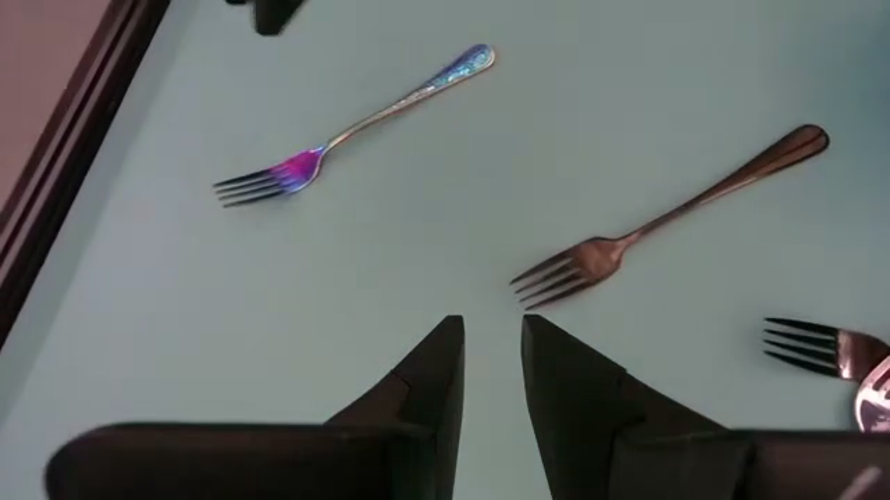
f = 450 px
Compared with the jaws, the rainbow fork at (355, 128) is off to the left.
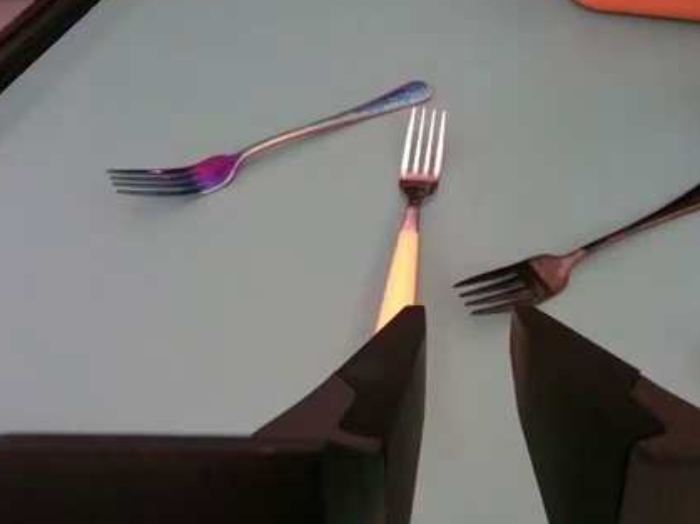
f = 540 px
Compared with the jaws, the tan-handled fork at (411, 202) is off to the left.
